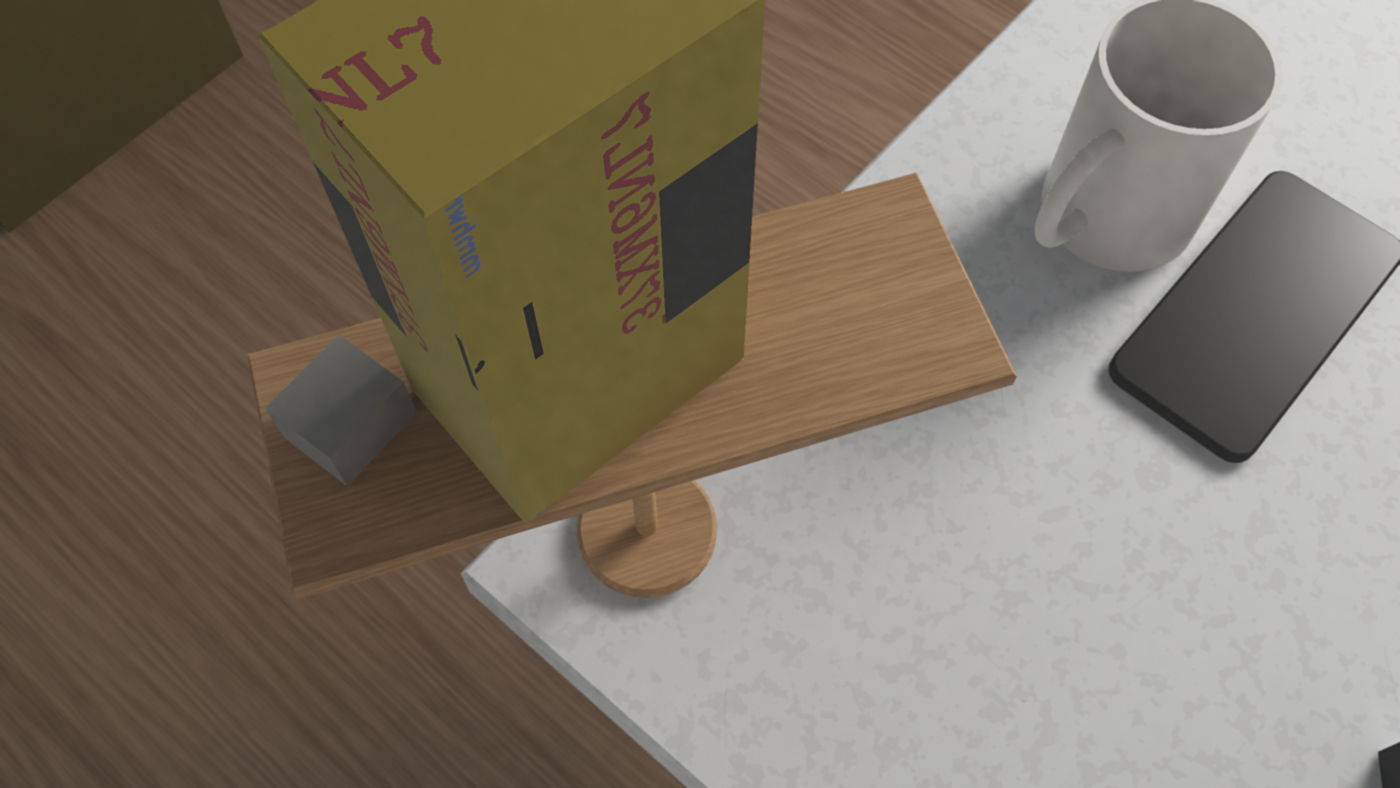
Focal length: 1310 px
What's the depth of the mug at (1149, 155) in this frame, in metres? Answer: 0.574
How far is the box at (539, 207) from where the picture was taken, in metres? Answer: 0.292
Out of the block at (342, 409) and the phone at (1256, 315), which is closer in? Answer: block
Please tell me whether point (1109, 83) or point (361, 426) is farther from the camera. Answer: point (1109, 83)
